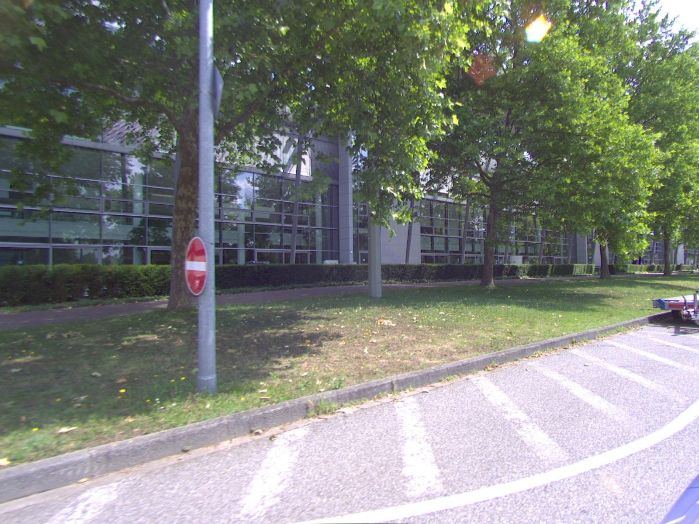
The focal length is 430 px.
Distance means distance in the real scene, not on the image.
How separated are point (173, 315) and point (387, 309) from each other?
17.5ft

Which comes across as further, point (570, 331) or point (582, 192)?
point (582, 192)

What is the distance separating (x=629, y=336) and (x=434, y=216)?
4005 centimetres

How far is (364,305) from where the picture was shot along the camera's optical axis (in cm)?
1282

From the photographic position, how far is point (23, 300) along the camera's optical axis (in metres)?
15.9

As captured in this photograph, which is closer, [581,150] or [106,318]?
[106,318]

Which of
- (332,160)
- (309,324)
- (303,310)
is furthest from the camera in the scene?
(303,310)

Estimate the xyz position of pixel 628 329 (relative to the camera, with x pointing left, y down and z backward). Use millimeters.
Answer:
(-6331, 1458, -9586)

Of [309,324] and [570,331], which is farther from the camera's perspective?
[309,324]

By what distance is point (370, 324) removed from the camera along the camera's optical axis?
9.38 meters

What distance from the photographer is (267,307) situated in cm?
1287

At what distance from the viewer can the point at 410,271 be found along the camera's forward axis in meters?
26.8

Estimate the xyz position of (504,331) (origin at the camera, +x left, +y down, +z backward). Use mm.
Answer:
(-3122, 1343, -8626)

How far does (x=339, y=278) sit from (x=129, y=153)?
446 inches

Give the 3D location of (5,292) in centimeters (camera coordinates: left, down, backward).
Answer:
(1192, 100, -1556)

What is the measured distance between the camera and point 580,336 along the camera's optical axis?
26.5ft

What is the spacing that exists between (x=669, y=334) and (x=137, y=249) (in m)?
30.7

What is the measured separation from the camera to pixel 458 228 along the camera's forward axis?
50.7m

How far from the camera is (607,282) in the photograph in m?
24.2

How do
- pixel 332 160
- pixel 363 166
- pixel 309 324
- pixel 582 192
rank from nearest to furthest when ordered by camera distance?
1. pixel 332 160
2. pixel 363 166
3. pixel 309 324
4. pixel 582 192

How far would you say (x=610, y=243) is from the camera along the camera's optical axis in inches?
624

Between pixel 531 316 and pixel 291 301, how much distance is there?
8.18 meters

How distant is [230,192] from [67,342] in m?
34.4
